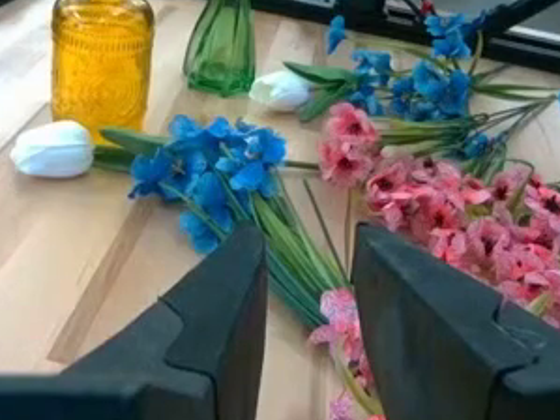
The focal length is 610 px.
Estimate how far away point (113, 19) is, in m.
0.370
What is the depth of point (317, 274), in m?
0.303
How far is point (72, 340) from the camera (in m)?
0.272
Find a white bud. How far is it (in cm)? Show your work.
Location: (53, 147)
Opposite edges: (12, 149), (92, 149)
Size in pixels = 92 - 12 = 80 px
True size ≈ 4.7 cm
Depth = focal length × true size / size in pixels = 610 × 4.7 / 80 = 35.8 cm
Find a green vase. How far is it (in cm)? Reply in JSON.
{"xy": [220, 55], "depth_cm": 50.7}
